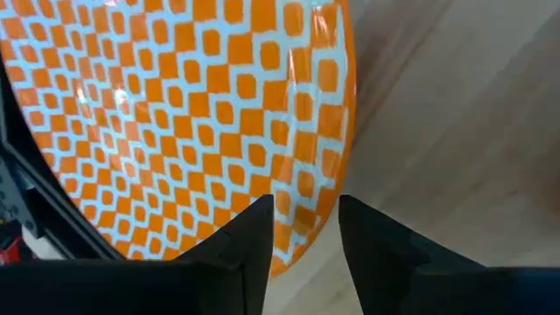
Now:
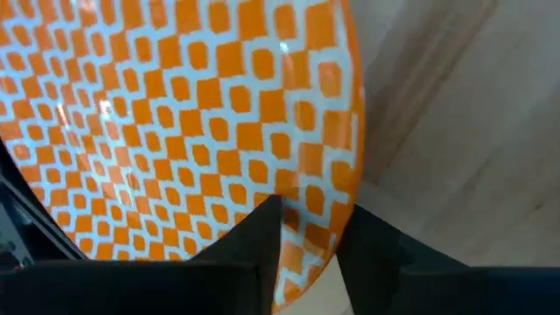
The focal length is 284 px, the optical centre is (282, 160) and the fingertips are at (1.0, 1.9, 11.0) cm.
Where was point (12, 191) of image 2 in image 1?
[16, 156]
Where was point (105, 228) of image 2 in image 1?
[109, 197]
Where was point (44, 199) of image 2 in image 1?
[53, 165]
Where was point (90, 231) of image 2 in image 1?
[95, 199]
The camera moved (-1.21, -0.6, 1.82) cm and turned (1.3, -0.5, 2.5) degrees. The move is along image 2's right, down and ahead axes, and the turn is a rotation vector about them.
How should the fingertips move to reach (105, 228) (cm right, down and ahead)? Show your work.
Match in image 1: (109, 197)
Lens distortion: small
Corrected for the turn = (109, 197) rotated by (-1.3, 0.5, -2.5) degrees = (114, 211)
Disparity in y = 211 - 228 = -17 px
Pixels from centre = 211 - 160 = 51 px
Depth = (focal length · move down - pixels from centre · move ahead) / disparity = (284 · (-0.6) - 51 · 1.82) / (-17) = (-170.4 - 92.82) / (-17) = -263.22 / (-17) = 15.5 cm
Right of the camera ≈ -9.8 cm
Down from the camera ≈ 3.8 cm
Offset = (right, down, depth) - fingertips = (-9.8, 3.8, 15.5) - (1.0, 1.9, 11.0) = (-10.8, 1.9, 4.5) cm
Between the fingers? no
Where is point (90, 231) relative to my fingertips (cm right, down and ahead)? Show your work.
Match in image 1: (95, 199)
Lens distortion: small
Corrected for the turn = (95, 199) rotated by (-1.3, 0.5, -2.5) degrees = (100, 213)
Disparity in y = 213 - 231 = -18 px
Pixels from centre = 213 - 160 = 53 px
Depth = (focal length · move down - pixels from centre · move ahead) / disparity = (284 · (-0.6) - 53 · 1.82) / (-18) = (-170.4 - 96.46) / (-18) = -266.86 / (-18) = 14.8 cm
Right of the camera = (x - centre x) · depth / focal length = (90 - 282) · 14.8 / 284 = -10.0 cm
Down from the camera = (y - centre y) · depth / focal length = (231 - 160) · 14.8 / 284 = 3.7 cm
Offset = (right, down, depth) - fingertips = (-10.0, 3.7, 14.8) - (1.0, 1.9, 11.0) = (-11.0, 1.8, 3.8) cm
Between the fingers? no
